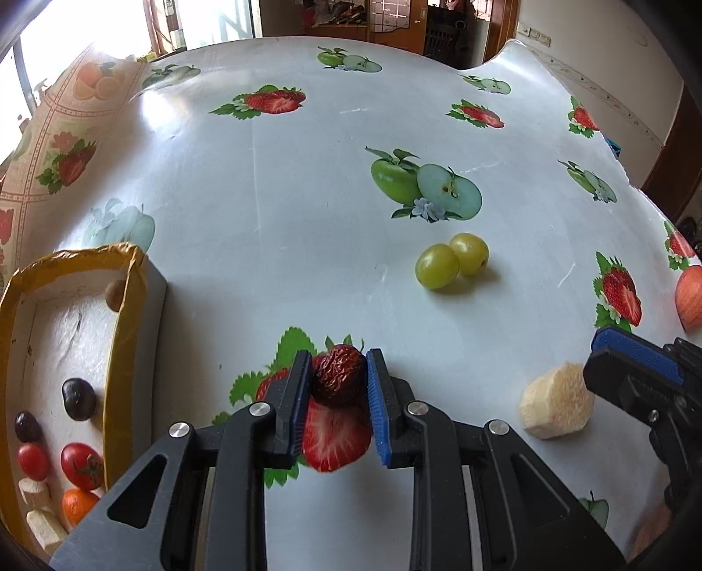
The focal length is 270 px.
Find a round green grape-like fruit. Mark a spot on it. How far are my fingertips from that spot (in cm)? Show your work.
Where the fingertips would meet: at (337, 358), depth: about 13.1 cm
Round green grape-like fruit: at (437, 266), depth: about 13.9 cm
Ahead = object depth - fingertip depth = 13.9 - 13.1 = 0.8 cm
Right of the fingertips: about 5.4 cm
Down from the fingertips: about -4.6 cm
Distance = sqrt(ahead^2 + right^2 + down^2) = sqrt(0.8^2 + 5.4^2 + (-4.6)^2) = 7.1 cm
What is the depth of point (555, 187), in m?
0.194
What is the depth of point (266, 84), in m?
0.231
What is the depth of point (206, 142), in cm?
18.8
